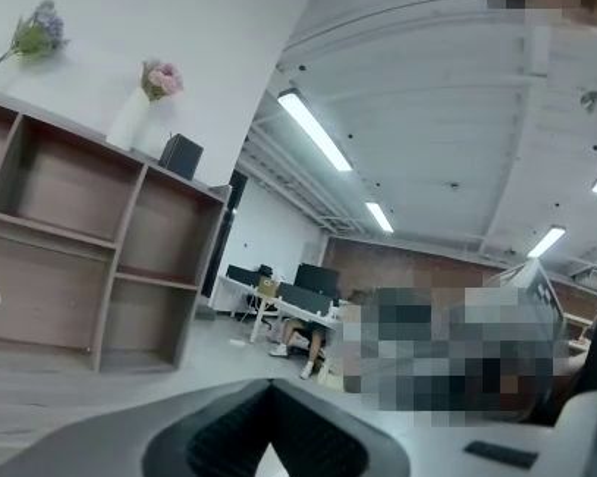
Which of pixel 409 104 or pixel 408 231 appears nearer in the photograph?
pixel 409 104

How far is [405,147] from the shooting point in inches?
98.47

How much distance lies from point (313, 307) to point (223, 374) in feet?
4.300

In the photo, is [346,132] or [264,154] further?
[264,154]

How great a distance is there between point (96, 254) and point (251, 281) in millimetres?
2969

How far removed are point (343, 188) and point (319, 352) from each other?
9.122 feet

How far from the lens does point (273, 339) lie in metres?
3.399

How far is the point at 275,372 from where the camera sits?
86.39 inches

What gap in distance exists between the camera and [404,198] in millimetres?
3679

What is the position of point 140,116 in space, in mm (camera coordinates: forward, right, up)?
(459, -390, 331)

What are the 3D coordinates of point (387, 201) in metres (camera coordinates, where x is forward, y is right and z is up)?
(3.969, 1.615, 0.682)

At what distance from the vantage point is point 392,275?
5.183m

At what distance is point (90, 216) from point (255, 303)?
408.4cm

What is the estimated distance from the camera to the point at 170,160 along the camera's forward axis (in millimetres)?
514

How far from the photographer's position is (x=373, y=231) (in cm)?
557.6

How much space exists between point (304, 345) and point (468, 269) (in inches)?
154.57

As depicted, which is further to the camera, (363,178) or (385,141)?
(363,178)

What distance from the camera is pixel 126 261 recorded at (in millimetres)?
514

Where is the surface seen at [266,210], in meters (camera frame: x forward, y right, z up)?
(4.623, -0.666, 0.593)

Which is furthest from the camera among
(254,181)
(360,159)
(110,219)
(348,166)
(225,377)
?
(254,181)

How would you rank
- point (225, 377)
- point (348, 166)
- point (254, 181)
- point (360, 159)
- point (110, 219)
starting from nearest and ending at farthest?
point (110, 219), point (225, 377), point (348, 166), point (360, 159), point (254, 181)

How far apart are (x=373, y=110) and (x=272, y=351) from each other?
312.1 centimetres

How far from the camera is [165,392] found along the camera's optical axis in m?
0.411
